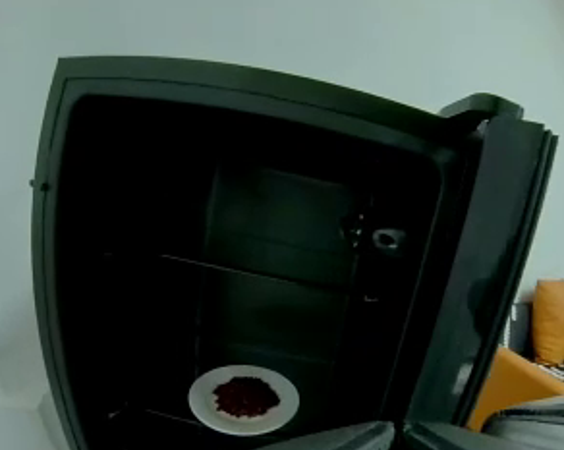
Judging by eye, the spot at column 541, row 300 is 45 inches from the camera.
The range from the camera to the spot at column 321, row 199 is 21 inches.
Of the spot at column 487, row 273 and the spot at column 205, row 250, the one nearer the lens is the spot at column 487, row 273.
The camera sees the spot at column 408, row 130 at a depth of 8 inches.
Relative to the camera, the spot at column 250, row 105 sits at a depth of 9 inches.
The estimated depth of the spot at column 445, row 309 from the camera is 6 inches.
The estimated distance from the spot at column 205, row 250 to the spot at column 445, row 309 is 19 inches.
